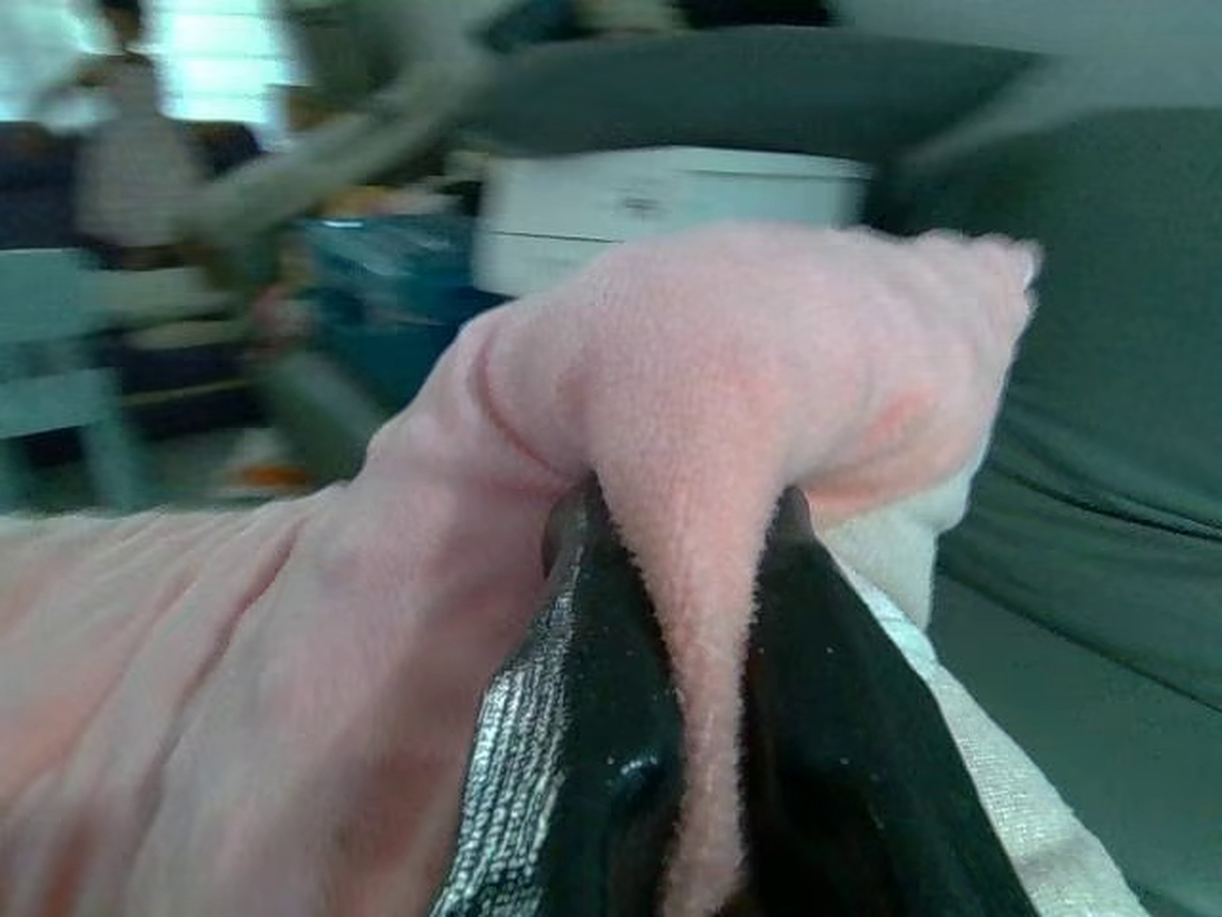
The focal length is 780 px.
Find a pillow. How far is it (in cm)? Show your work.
Location: (757, 86)
Edges: (486, 87), (988, 98)
Size in the image = √((988 - 486)² + (98 - 87)²) = 502 px
Physical size ≈ 61.7 cm
Depth = focal length · physical size / size in the image = 780 · 61.7 / 502 = 95.9 cm
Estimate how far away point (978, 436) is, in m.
0.129
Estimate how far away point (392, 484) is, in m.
0.122
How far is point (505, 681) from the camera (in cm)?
6.1
